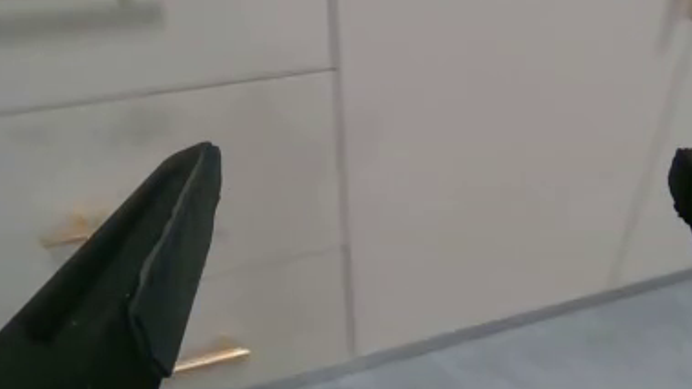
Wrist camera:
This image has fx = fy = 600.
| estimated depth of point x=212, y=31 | 52.1 cm. |
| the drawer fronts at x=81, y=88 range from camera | 52.0 cm. |
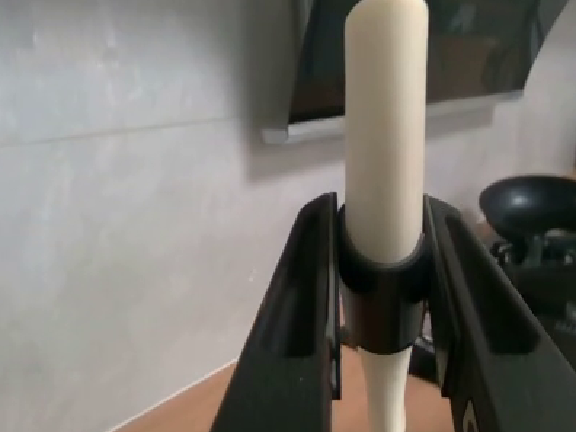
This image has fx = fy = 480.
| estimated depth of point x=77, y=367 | 65.0 cm. |
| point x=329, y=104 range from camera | 67.5 cm. |
